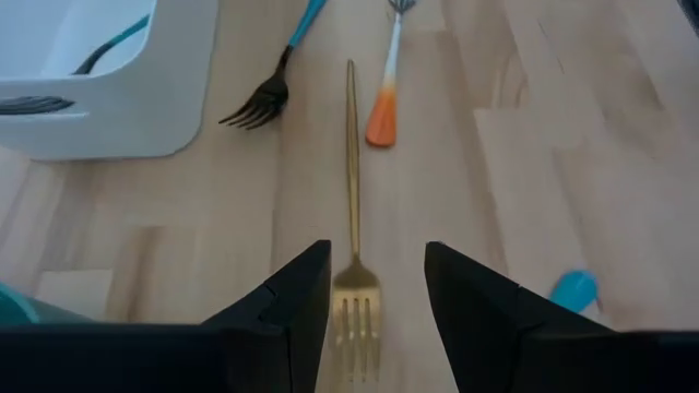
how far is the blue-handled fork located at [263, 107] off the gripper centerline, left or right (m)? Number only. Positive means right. -0.073
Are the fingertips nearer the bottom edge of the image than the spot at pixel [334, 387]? No
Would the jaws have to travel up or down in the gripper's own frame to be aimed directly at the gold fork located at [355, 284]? down
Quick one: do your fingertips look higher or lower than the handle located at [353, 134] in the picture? Lower
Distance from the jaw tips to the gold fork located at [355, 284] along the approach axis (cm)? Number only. 7.8
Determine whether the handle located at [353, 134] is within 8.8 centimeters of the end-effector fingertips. No
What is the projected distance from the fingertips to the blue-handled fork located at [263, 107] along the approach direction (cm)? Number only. 16.1
